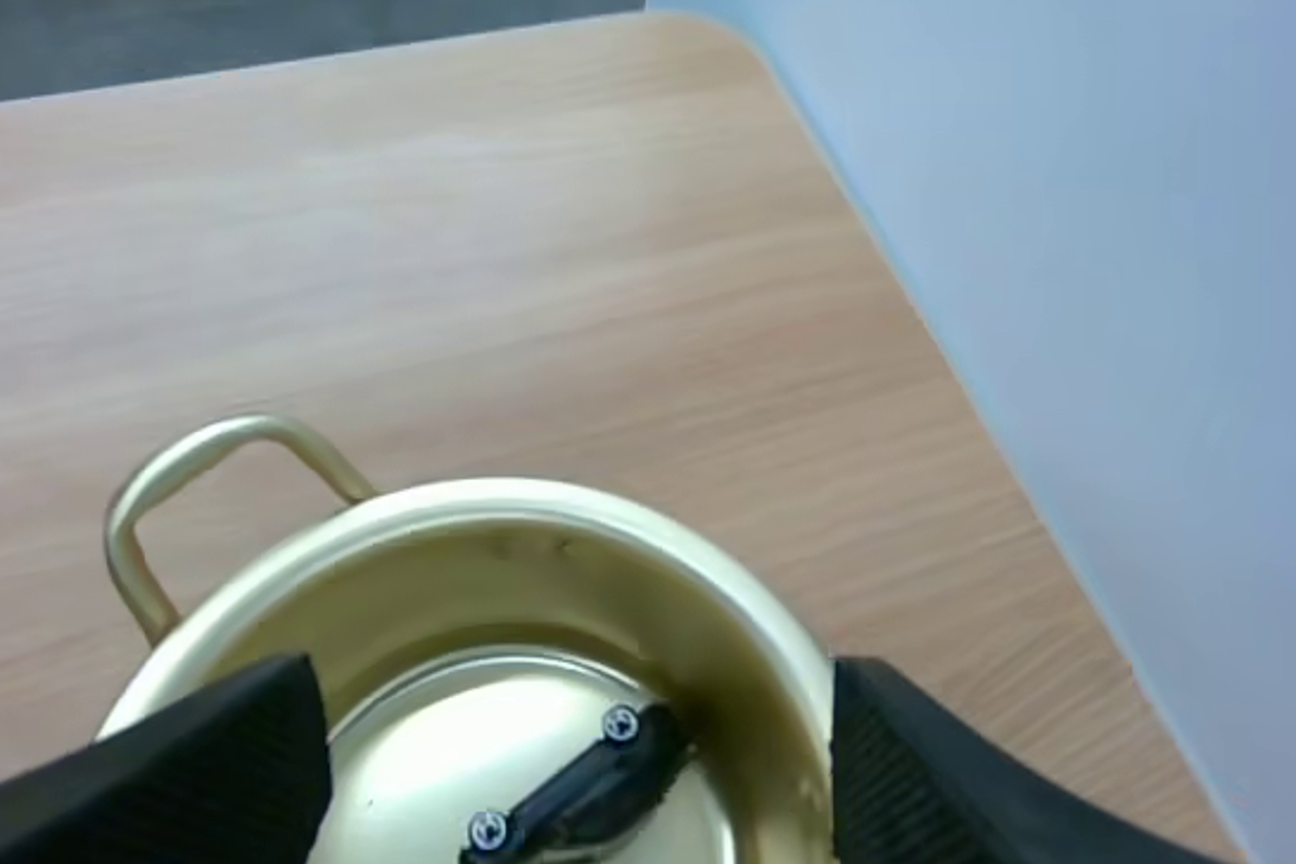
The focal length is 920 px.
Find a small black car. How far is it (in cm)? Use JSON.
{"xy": [563, 805], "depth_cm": 23.0}
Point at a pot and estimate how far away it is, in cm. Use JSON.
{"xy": [632, 540], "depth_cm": 22.4}
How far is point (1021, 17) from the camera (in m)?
0.261
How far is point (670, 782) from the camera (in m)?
0.241
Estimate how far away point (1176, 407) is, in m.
0.249
